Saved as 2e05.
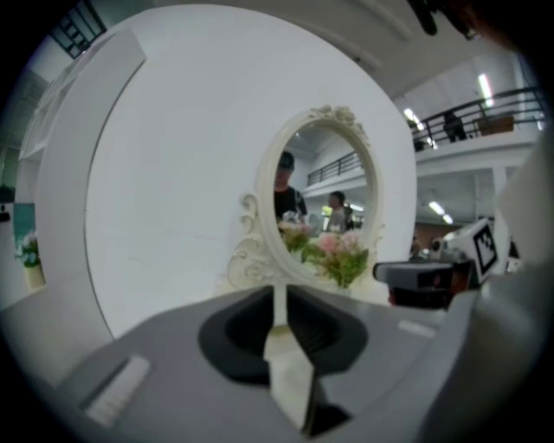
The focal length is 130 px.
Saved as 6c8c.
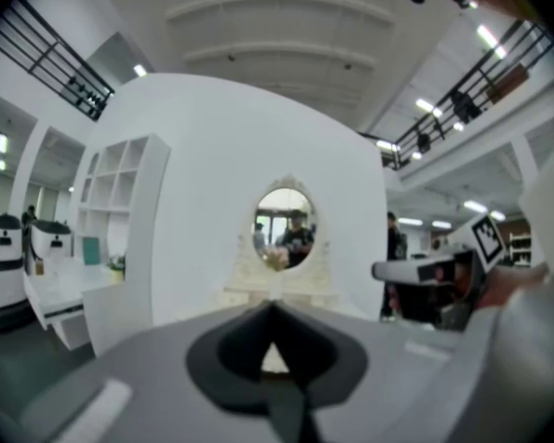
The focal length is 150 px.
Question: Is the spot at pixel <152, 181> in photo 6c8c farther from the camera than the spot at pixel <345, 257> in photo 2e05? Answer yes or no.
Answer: yes

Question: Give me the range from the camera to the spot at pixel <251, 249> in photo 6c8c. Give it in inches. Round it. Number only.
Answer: 38

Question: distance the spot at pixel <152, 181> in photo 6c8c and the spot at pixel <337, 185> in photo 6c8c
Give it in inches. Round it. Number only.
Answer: 56

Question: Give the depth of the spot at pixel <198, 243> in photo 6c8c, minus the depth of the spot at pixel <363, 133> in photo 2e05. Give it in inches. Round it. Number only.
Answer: 22

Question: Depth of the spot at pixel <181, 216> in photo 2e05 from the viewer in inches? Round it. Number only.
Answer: 14

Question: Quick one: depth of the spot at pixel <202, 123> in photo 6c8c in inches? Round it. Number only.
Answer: 45

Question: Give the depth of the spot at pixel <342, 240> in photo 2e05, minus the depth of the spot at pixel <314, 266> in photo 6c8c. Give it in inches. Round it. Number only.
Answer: -29

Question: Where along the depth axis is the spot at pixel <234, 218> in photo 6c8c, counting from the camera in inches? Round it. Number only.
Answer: 40

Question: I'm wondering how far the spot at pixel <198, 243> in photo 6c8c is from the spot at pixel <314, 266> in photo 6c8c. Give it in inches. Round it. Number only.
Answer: 32

